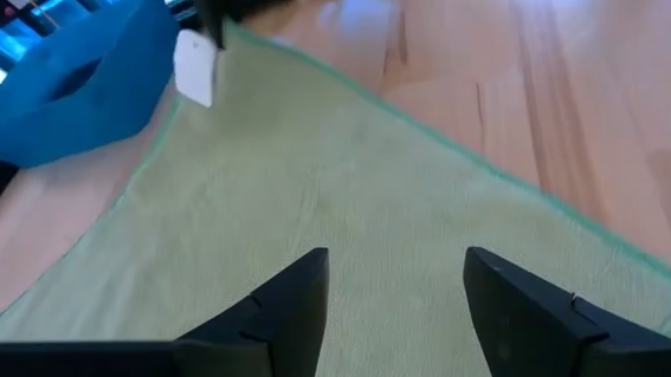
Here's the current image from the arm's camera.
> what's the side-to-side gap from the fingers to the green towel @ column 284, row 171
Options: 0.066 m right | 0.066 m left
0.066 m left
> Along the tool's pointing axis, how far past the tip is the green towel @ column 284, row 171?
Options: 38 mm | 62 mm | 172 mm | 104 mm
172 mm
